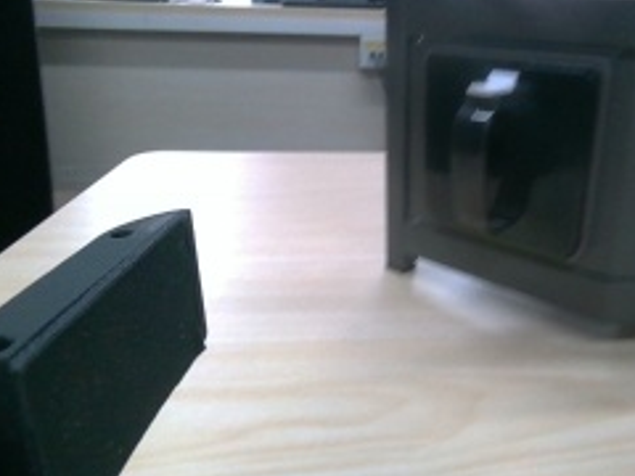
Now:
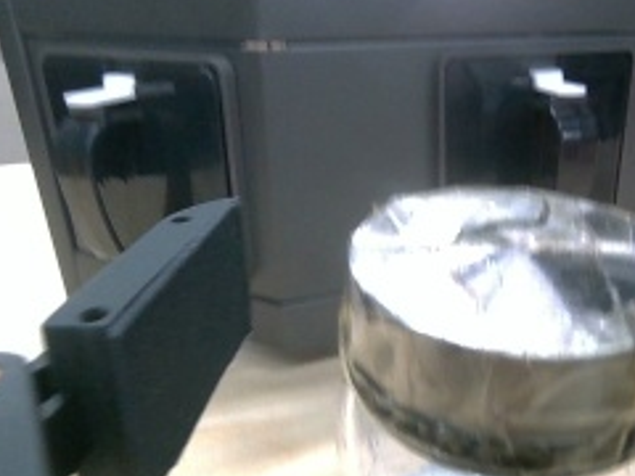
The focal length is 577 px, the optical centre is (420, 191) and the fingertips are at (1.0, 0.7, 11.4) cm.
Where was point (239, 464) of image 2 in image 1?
[574, 409]
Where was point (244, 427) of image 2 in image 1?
[570, 381]
